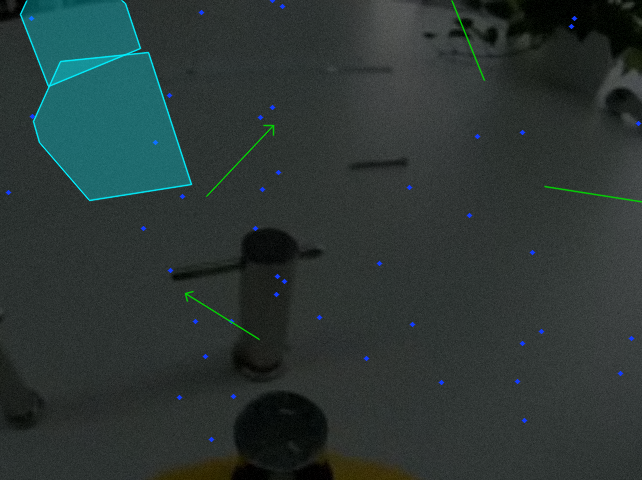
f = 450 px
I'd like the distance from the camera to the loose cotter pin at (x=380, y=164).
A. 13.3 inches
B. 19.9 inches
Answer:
A. 13.3 inches
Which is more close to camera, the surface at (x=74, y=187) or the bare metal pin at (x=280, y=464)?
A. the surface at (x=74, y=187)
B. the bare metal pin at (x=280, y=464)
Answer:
B. the bare metal pin at (x=280, y=464)
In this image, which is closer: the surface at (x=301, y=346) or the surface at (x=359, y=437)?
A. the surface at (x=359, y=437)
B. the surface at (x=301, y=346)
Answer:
A. the surface at (x=359, y=437)
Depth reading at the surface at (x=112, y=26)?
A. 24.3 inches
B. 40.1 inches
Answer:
A. 24.3 inches
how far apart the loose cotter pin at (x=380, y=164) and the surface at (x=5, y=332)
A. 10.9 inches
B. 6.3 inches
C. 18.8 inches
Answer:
A. 10.9 inches
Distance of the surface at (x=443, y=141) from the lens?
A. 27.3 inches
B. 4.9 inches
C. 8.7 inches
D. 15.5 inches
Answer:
D. 15.5 inches
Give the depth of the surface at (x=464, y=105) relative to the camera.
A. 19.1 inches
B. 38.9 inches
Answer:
A. 19.1 inches
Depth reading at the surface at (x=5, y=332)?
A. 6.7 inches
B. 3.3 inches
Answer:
A. 6.7 inches
